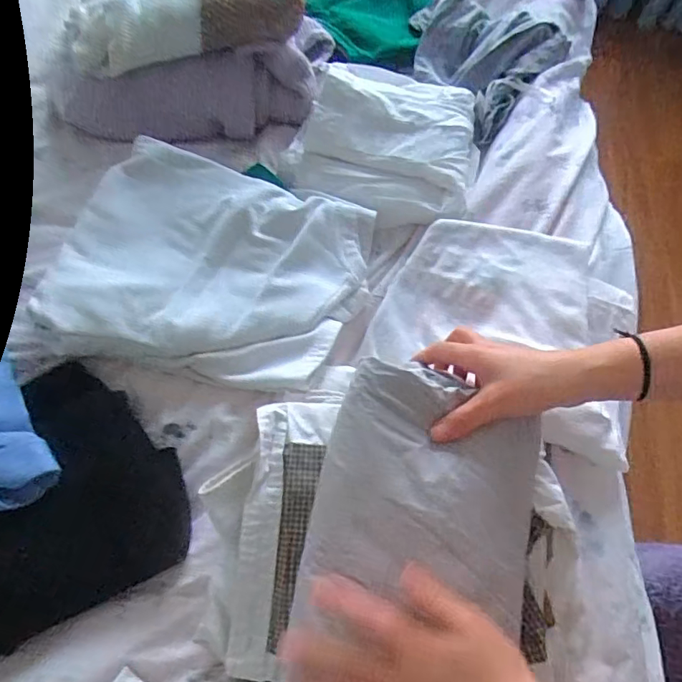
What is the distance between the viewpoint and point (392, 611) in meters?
0.35

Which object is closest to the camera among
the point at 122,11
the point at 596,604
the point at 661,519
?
the point at 596,604

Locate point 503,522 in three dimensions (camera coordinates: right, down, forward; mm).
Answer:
(119, 134, 369)

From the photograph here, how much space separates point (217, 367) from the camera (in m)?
0.50

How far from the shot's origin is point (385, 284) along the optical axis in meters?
0.57

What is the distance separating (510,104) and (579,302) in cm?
31.6

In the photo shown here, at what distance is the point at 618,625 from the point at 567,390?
0.689 feet

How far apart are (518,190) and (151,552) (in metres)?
0.54

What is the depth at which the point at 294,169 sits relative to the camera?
1.989 ft

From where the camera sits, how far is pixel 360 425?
1.305 ft

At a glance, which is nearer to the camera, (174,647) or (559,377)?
(559,377)

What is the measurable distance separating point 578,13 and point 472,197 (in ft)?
1.82

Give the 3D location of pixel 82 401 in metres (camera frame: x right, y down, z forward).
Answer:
(-0.252, 0.059, 0.489)

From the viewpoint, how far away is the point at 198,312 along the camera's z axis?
510 millimetres

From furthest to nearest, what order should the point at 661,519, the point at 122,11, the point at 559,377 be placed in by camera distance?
the point at 661,519, the point at 122,11, the point at 559,377

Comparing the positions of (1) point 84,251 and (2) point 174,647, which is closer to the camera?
(2) point 174,647

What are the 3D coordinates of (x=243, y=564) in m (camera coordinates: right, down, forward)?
(-0.077, 0.176, 0.397)

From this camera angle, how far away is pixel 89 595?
419 millimetres

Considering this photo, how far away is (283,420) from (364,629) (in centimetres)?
16.7

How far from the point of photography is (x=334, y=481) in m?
0.39

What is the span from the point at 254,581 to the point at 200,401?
182 millimetres

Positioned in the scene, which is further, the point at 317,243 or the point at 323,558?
the point at 317,243

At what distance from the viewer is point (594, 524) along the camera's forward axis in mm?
439
